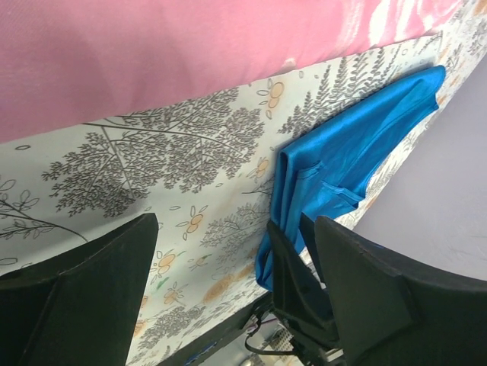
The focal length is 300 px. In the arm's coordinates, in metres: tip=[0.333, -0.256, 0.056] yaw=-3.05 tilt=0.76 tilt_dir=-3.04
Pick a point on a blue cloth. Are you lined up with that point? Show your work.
Blue cloth: pixel (325, 168)
Spot straight below the gripper: (188, 180)
Offset right in the picture ≈ 0.126 m
Offset up in the picture ≈ -0.068 m, after correcting for the viewing angle (in raw pixels, the point is above the landing spot)
Picture right, in the arm's axes = (cos(yaw), sin(yaw)) = (cos(-3.05), sin(-3.05)) = (-0.996, -0.091)
Picture up, in the arm's axes = (-sin(yaw), cos(yaw)) = (0.091, -0.996)
Move = offset right × picture right + offset up × picture up = 0.126 × (-0.996, -0.091) + (-0.068) × (0.091, -0.996) = (-0.132, 0.056) m
Target = tip + move = (0.333, -0.256) + (-0.132, 0.056) = (0.201, -0.200) m
Length of the move = √((-0.132)² + 0.056²) = 0.143 m
Lined up (within 0.02 m)? 0.143 ≥ 0.02, so no
